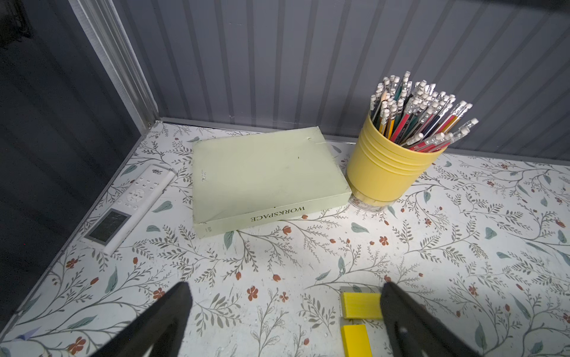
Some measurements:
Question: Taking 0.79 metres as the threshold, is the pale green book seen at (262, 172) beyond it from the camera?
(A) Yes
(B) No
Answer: B

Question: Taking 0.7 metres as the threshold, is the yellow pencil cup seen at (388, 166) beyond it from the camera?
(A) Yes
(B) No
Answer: B

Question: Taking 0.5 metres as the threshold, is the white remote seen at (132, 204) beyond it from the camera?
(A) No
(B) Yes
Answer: A

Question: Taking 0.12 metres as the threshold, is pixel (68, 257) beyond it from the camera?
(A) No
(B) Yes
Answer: B

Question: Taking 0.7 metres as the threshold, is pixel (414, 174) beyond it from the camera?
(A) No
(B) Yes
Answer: A

